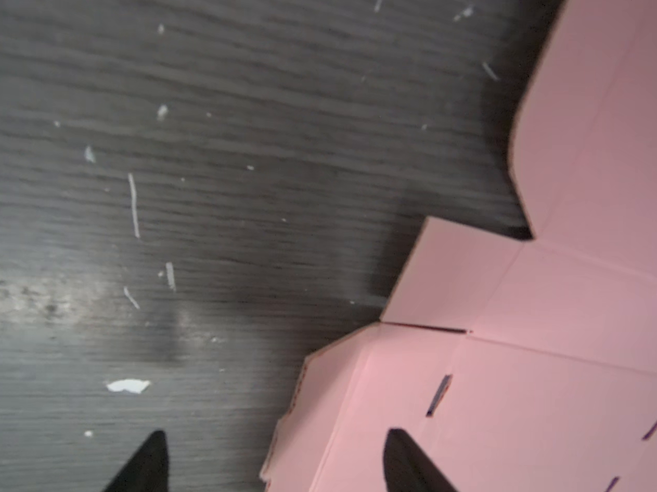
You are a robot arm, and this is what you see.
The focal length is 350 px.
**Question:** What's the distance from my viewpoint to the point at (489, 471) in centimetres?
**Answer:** It's roughly 17.8 centimetres from the lens.

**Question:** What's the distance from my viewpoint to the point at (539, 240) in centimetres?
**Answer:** It's roughly 13.0 centimetres from the lens.

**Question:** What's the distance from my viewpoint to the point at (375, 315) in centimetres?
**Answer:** It's roughly 12.8 centimetres from the lens.

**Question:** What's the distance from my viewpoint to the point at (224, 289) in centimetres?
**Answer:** It's roughly 10.6 centimetres from the lens.

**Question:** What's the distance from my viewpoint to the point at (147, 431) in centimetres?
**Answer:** It's roughly 11.4 centimetres from the lens.

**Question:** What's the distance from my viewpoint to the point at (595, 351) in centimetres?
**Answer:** It's roughly 16.6 centimetres from the lens.

